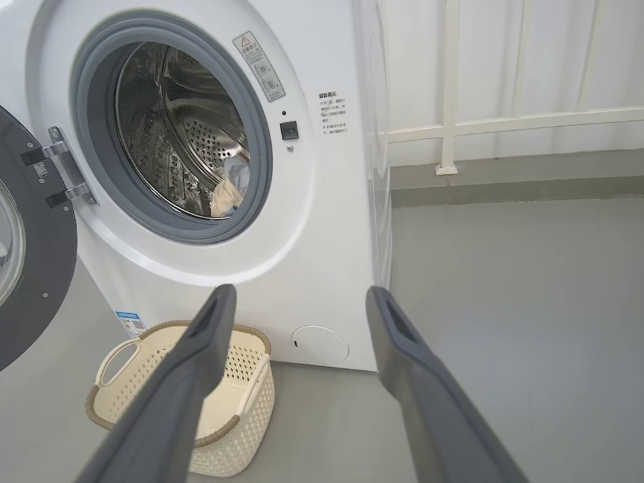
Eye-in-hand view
Checking: how far is the spot at (40, 210) from my camera right now? Round it. Spell it out.
Answer:
Forty-five centimetres
Taking 200 centimetres as the threshold, is the spot at (468, 229) beyond it from the camera?
Answer:
No
Which one is farther, camera-wise: the spot at (262, 209) or the spot at (249, 111)?
Answer:
The spot at (262, 209)
Say the depth of the spot at (414, 94). Round it. Spell it out.
Answer:
One hundred two centimetres
i need the depth for the spot at (427, 78)
Round it. Spell it out.
Answer:
Ninety-nine centimetres
